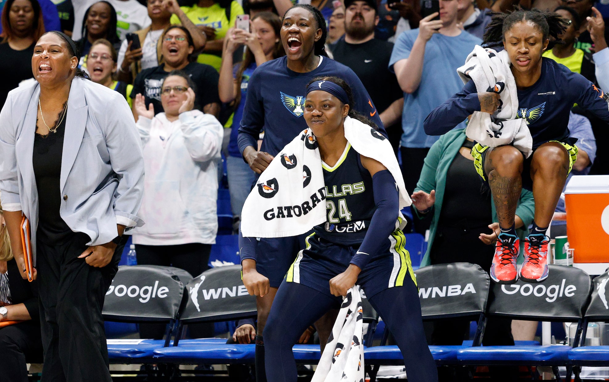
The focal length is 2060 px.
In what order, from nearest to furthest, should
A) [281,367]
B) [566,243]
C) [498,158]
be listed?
[281,367] < [498,158] < [566,243]

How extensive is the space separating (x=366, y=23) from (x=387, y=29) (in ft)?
5.29

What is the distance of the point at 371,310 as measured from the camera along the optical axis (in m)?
12.7

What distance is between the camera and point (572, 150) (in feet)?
38.4

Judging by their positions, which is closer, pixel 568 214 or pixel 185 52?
pixel 568 214

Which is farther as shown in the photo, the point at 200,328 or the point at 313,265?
the point at 200,328

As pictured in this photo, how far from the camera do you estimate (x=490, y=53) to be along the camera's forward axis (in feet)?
37.5

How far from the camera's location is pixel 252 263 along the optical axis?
34.4ft

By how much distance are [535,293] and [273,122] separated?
2.05 m

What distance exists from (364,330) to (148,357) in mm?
1842

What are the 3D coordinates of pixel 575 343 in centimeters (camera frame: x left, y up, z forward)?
(-156, -88, 1182)

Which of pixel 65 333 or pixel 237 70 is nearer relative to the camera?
pixel 65 333

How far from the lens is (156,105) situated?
1719 cm

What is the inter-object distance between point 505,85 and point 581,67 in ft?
15.1

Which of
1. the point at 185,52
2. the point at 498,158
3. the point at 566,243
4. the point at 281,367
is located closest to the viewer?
the point at 281,367

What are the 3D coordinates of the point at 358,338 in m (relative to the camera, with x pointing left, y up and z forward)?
(-0.26, -0.72, 9.99)

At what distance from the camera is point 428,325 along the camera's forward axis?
13.4 m

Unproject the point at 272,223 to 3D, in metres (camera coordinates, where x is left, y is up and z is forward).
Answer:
(0.16, -0.16, 10.28)

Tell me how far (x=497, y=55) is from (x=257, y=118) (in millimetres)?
1384

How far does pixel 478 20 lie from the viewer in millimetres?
17122

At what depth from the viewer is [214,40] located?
62.9 ft

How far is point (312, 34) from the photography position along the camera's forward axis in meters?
11.1

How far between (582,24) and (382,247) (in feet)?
24.9
